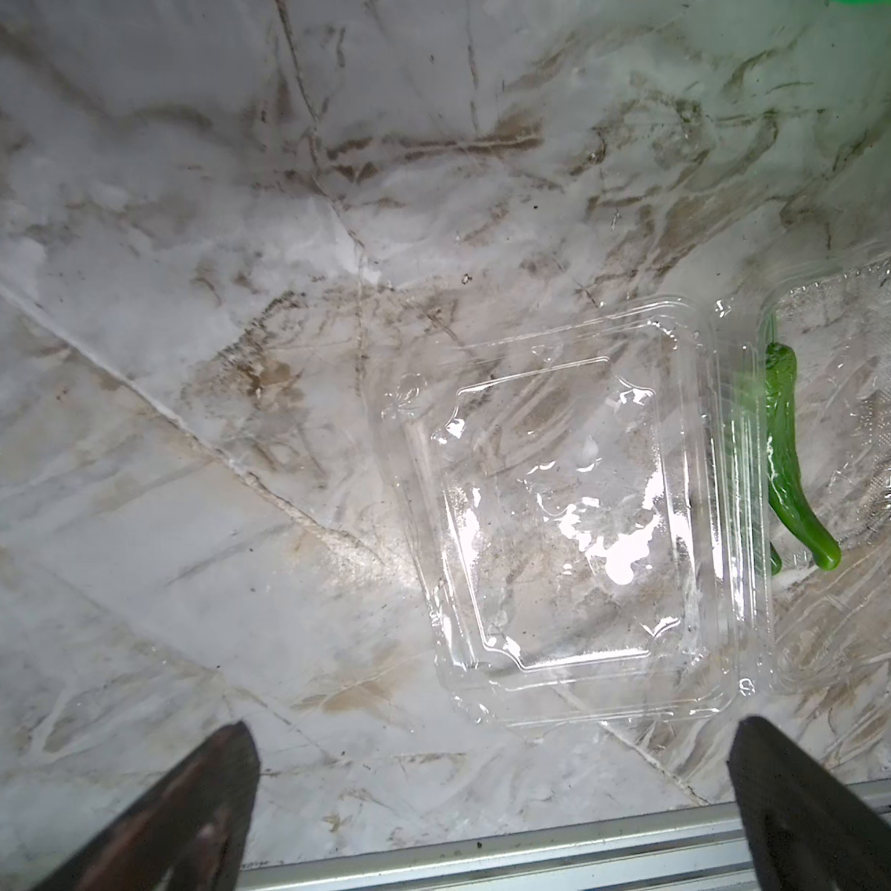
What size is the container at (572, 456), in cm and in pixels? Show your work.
Real size ≈ 19.7 cm
Edge pixels: (555, 327), (614, 717)
Apparent size = √((614 - 555)² + (717 - 327)²) = 394 px
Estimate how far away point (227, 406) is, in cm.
19.4
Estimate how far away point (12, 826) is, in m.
0.23
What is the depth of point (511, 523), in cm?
22.9
